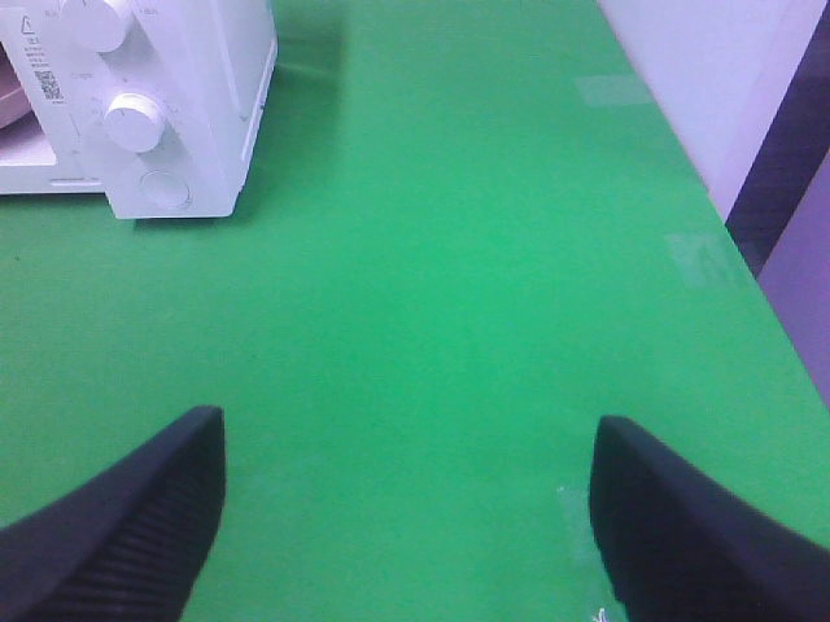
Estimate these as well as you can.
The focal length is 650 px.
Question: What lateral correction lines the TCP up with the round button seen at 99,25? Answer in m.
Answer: Maybe 0.18 m left.

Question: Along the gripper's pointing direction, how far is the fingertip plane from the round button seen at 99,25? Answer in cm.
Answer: Roughly 32 cm ahead of the tips.

